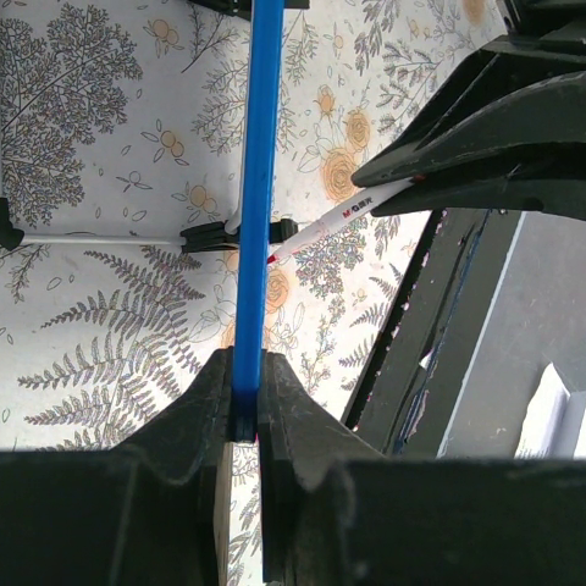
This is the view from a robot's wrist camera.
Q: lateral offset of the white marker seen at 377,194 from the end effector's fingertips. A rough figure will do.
My estimate is 2in right.

